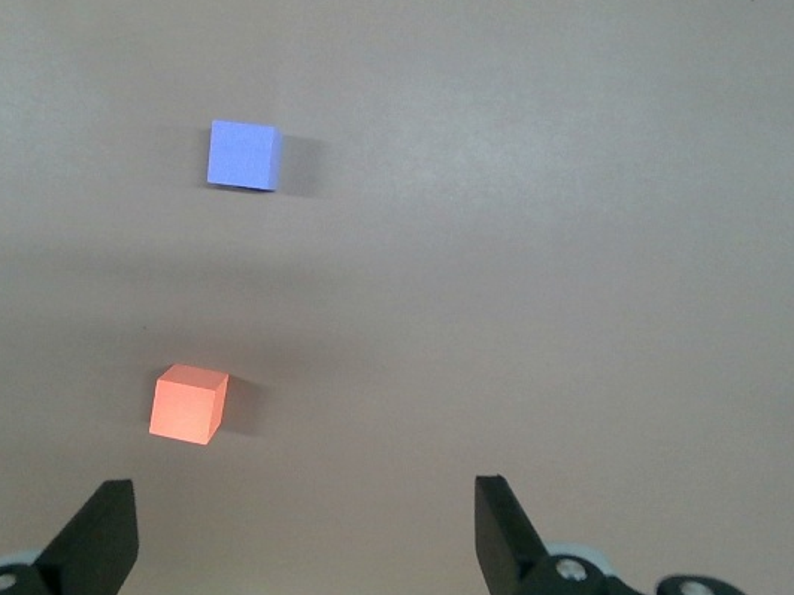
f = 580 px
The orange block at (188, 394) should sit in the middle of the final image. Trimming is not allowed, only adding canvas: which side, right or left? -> left
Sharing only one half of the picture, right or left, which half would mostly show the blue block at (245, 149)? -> left
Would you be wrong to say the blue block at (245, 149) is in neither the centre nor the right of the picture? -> no
